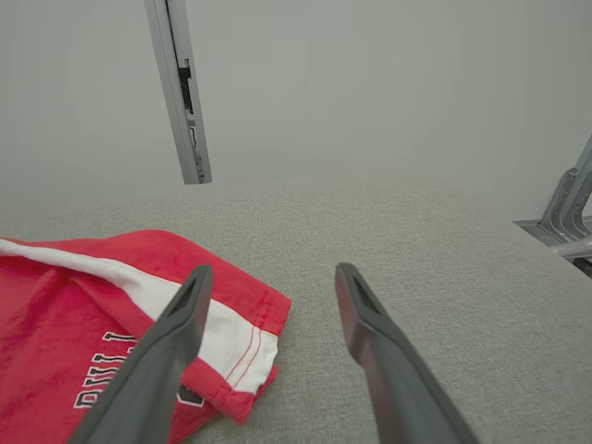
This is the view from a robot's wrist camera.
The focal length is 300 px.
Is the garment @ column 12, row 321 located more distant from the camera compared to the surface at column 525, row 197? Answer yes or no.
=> no
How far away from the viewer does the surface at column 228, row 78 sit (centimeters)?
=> Depth: 60.3 cm.
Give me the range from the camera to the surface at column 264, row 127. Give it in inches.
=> I'd say 26.3 in.
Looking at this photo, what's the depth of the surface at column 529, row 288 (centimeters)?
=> About 25.2 cm.
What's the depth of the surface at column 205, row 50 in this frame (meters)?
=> Estimated at 0.570 m.
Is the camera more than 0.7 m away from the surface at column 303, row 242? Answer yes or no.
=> no
